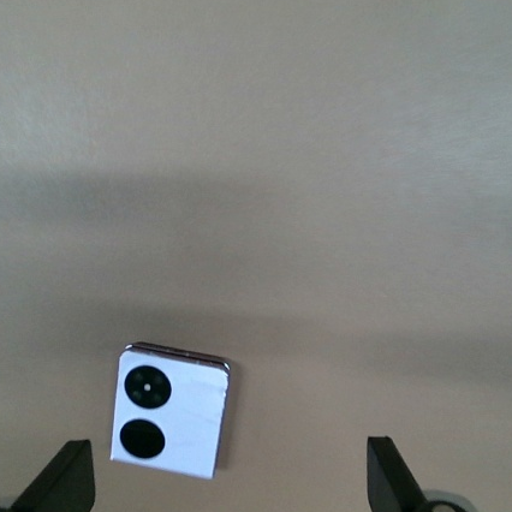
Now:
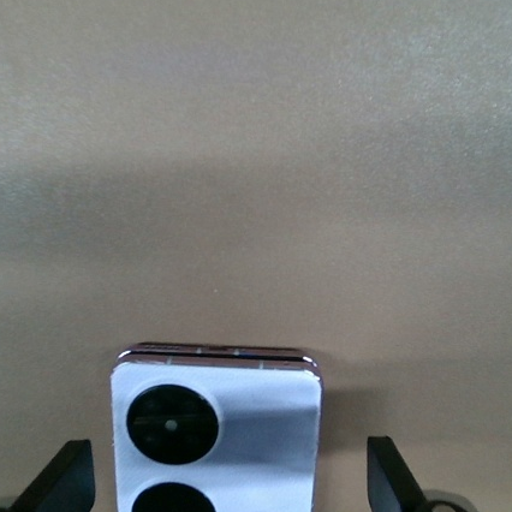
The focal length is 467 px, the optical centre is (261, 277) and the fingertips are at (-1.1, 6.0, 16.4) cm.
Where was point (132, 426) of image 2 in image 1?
[127, 384]
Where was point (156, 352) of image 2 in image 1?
[145, 348]
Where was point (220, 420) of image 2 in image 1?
[172, 389]
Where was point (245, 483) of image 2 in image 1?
[182, 426]
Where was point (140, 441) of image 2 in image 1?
[130, 393]
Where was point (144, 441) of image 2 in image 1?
[132, 394]
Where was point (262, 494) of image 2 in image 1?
[190, 433]
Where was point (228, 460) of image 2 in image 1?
[174, 411]
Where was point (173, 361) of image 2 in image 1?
[153, 353]
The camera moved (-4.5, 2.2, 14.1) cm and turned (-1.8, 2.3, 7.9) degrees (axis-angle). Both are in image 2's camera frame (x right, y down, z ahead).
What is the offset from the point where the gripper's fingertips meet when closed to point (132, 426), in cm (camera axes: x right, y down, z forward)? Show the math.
Same point in image 1: (127, 384)
Lens distortion: small
With the camera's turn undone = (127, 384) rotated by (1.8, -2.3, -7.9) degrees = (123, 389)
Parallax in y = 389 - 426 = -37 px
Pixels from centre = 389 - 277 = 112 px
Depth = (focal length · move down - pixels from centre · move ahead) / parallax = (467 · 2.2 - 112 · 14.1) / (-37) = (1027.4 - 1579.2) / (-37) = -551.8 / (-37) = 14.9 cm
Right of the camera = (x - centre x) · depth / focal length = (132 - 261) · 14.9 / 467 = -4.1 cm
Down from the camera = (y - centre y) · depth / focal length = (426 - 277) · 14.9 / 467 = 4.8 cm
Offset = (right, down, depth) - fingertips = (-4.1, 4.8, 14.9) - (-1.1, 6.0, 16.4) = (-3.0, -1.2, -1.5) cm
Between the fingers? maybe
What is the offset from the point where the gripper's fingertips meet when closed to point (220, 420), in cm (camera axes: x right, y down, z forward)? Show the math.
Same point in image 1: (172, 389)
Lens distortion: small
With the camera's turn undone = (172, 389) rotated by (1.8, -2.3, -7.9) degrees = (169, 387)
Parallax in x = 169 - 220 = -51 px
Pixels from centre = 169 - 261 = -92 px
Depth = (focal length · move right - pixels from centre · move ahead) / parallax = (467 · (-4.5) - (-92) · 14.1) / (-51) = (-2101.5 - (-1297.2)) / (-51) = -804.3 / (-51) = 15.8 cm
Right of the camera = (x - centre x) · depth / focal length = (220 - 261) · 15.8 / 467 = -1.4 cm
Down from the camera = (y - centre y) · depth / focal length = (420 - 277) · 15.8 / 467 = 4.8 cm
Offset = (right, down, depth) - fingertips = (-1.4, 4.8, 15.8) - (-1.1, 6.0, 16.4) = (-0.3, -1.2, -0.6) cm
Between the fingers? maybe
